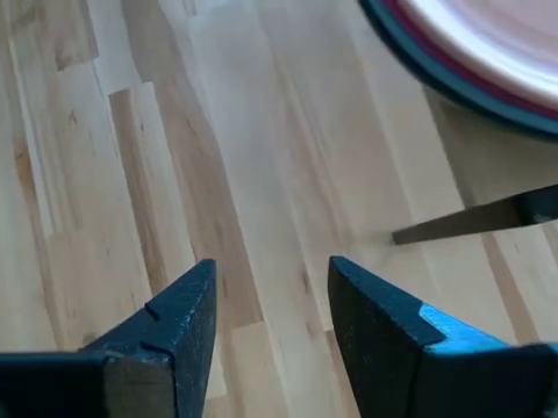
the pink plate @ column 527, row 41 alignment move from the gripper's centerline: 0.089 m right, 0.065 m up
the peach-orange plate @ column 495, row 76 forward offset from fingertips along the approach axis: 0.024 m
L/R of the peach-orange plate @ column 495, row 76 w.r.t. gripper: Right
Up/down to aim the jaws at the peach-orange plate @ column 495, row 76 (camera frame): Up
forward distance from the gripper tips along the approach axis to the pink plate @ column 527, row 41: 0.045 m
